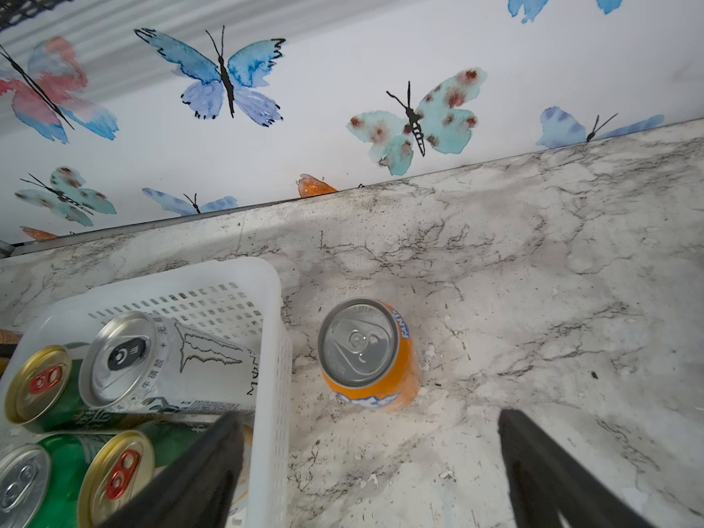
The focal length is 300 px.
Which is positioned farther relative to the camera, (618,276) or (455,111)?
(455,111)

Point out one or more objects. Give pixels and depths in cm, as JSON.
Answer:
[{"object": "Fanta can", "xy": [374, 356], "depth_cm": 18.0}]

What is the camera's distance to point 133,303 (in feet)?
0.94

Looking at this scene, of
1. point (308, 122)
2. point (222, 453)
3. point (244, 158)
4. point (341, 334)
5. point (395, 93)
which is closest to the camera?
point (222, 453)

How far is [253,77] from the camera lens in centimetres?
31.3

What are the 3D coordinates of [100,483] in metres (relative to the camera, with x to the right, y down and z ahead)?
(-0.153, 0.125, 0.187)

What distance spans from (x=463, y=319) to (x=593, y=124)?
0.26m

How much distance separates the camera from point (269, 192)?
0.43m

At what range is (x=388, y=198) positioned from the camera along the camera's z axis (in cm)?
37.9

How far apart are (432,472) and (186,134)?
43.1 cm

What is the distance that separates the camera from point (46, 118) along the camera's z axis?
1.211 feet

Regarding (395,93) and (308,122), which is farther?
(308,122)

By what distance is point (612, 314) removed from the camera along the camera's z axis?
0.25m

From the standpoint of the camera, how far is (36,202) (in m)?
0.49

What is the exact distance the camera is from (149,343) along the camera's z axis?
18.7 cm

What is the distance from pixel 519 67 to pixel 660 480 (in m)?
0.34

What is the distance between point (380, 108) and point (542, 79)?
0.542 ft

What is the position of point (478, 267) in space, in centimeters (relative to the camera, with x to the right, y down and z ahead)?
(13.3, 0.3, 30.5)
